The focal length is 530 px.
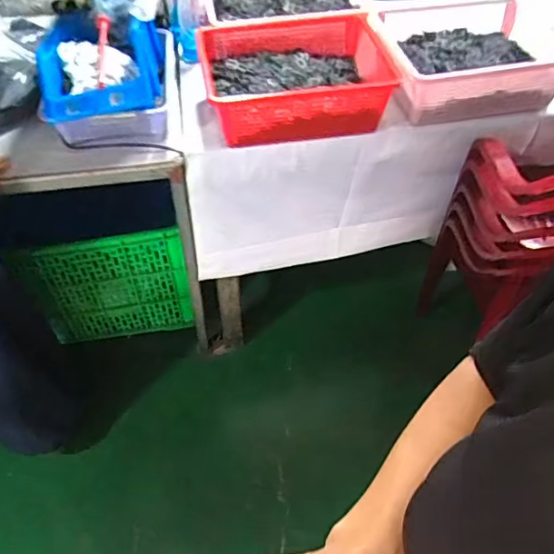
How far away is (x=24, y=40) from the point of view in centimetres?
132.9

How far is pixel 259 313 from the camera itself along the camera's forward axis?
157.8cm

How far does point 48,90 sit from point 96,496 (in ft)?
3.091

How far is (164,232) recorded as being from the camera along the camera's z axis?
1.377 m

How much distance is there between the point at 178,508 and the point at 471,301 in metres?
1.041

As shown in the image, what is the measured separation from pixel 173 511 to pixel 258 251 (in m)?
0.689

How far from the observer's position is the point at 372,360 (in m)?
1.737

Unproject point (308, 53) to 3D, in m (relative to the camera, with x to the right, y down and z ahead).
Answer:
(0.069, -0.497, 1.222)

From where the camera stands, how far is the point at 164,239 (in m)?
1.392

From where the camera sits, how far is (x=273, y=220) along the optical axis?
4.140 feet

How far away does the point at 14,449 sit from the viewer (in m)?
1.314

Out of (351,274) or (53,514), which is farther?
(351,274)

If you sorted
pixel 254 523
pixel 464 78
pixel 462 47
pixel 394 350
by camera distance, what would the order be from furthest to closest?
pixel 394 350
pixel 254 523
pixel 462 47
pixel 464 78

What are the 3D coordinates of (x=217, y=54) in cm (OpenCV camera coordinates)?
(-13.2, -49.0, 120.5)

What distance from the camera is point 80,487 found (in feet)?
4.274

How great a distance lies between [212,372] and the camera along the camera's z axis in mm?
1639

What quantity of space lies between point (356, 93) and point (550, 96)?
0.424m

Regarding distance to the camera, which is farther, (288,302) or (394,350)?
(394,350)

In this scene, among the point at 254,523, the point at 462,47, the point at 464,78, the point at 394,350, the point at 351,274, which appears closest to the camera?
the point at 464,78

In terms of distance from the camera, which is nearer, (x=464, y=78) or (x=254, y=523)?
(x=464, y=78)

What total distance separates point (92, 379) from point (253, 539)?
0.602 metres

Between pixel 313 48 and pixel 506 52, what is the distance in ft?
1.355

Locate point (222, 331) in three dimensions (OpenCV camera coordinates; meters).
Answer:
(-0.161, 0.164, 1.574)
